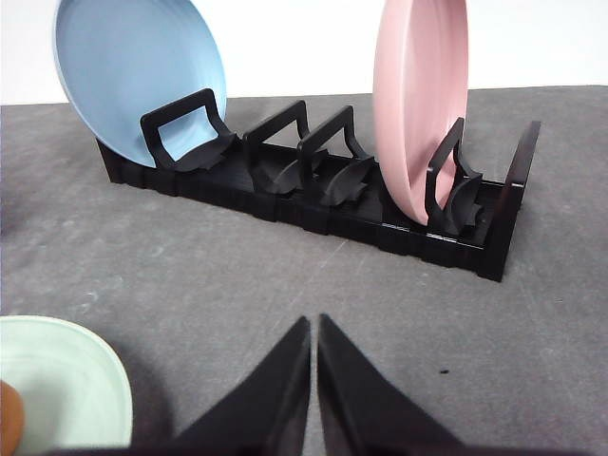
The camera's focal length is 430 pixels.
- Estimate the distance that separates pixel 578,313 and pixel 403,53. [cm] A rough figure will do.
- Approx. 20 cm.
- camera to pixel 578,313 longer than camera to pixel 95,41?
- No.
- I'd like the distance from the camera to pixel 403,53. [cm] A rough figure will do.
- Approx. 25 cm.
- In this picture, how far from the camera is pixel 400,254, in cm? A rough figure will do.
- Approx. 34 cm.
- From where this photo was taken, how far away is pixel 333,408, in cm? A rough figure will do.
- Approx. 9 cm.
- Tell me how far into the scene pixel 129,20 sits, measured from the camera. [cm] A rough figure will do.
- Approx. 44 cm.
